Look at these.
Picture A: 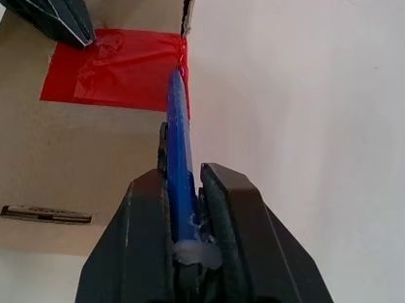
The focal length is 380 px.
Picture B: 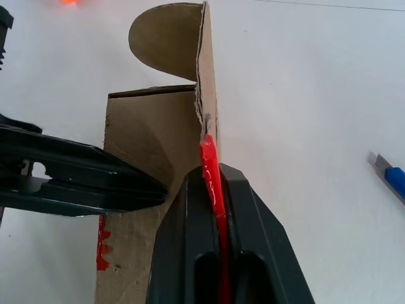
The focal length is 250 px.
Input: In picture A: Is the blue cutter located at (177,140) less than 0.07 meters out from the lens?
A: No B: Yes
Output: A
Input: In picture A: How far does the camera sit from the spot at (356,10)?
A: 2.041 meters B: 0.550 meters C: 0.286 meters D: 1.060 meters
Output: C
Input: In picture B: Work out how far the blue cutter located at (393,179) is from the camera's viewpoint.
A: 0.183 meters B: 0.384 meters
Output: A
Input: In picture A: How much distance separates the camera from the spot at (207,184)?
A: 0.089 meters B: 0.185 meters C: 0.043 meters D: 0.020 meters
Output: A
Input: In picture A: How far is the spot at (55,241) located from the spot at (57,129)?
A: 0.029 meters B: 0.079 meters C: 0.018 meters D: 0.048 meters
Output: D
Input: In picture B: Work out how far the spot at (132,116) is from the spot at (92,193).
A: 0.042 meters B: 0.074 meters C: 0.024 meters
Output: A
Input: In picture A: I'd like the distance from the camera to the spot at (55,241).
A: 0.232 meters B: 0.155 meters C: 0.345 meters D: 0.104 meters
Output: B
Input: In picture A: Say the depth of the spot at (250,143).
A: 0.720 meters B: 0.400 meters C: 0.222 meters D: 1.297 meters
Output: C
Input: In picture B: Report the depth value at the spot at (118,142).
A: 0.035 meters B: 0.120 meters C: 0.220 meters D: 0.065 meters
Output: B
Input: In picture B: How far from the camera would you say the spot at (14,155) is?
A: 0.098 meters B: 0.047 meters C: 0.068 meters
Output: A
